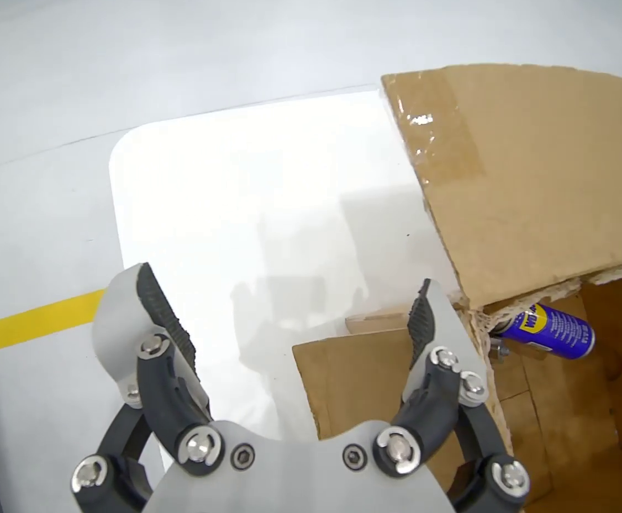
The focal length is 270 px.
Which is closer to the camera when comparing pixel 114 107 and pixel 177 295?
pixel 177 295

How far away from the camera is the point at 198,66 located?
3.699ft

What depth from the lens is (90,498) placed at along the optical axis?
0.184 feet

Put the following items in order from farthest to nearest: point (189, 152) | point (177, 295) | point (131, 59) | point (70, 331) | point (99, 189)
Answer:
point (131, 59) > point (99, 189) > point (70, 331) > point (189, 152) > point (177, 295)

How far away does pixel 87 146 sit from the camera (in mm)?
971

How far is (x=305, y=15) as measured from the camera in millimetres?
1304

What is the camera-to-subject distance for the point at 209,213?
0.875 feet

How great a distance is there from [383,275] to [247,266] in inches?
5.49

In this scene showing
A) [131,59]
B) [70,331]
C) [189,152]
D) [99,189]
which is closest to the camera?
[189,152]

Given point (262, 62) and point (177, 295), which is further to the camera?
point (262, 62)

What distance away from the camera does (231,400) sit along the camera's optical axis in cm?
22.0

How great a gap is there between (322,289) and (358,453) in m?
0.202

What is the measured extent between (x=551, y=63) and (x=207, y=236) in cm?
233.0

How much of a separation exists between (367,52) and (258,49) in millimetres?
510

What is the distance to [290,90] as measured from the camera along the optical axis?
1155 mm

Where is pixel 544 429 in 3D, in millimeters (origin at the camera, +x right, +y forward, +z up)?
(250, 259, -183)

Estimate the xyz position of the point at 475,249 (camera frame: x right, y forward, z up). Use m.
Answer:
(0.068, 0.110, 0.003)

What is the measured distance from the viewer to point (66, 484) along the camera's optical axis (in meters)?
0.662

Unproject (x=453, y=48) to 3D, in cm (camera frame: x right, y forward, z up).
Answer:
(74.9, 141.0, 109.3)

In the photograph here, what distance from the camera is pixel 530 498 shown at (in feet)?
0.776

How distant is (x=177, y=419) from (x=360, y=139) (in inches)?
13.02

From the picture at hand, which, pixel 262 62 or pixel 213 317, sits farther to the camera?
pixel 262 62

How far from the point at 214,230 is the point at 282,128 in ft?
0.472
